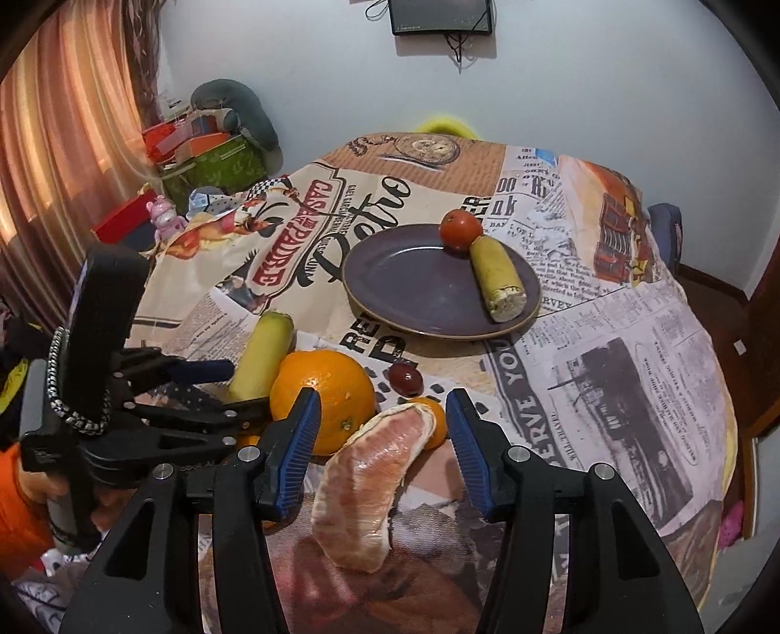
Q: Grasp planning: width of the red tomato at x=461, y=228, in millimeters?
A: 42 millimeters
